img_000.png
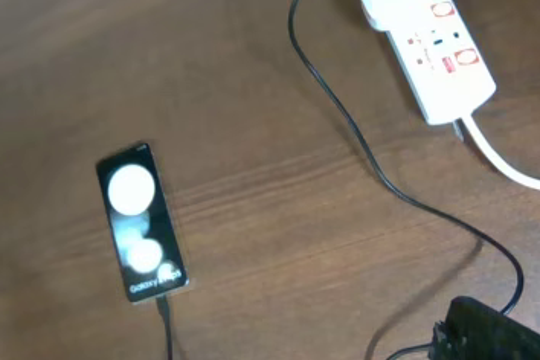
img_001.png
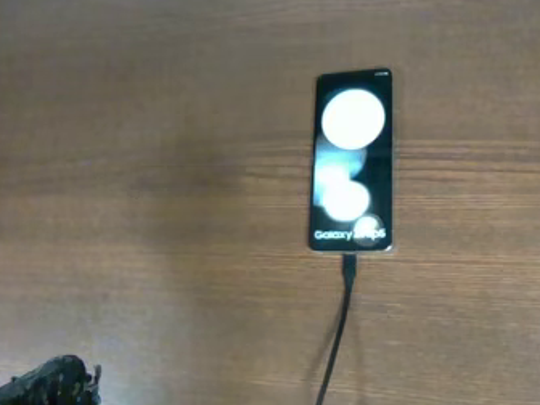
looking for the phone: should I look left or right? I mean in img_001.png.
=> Right.
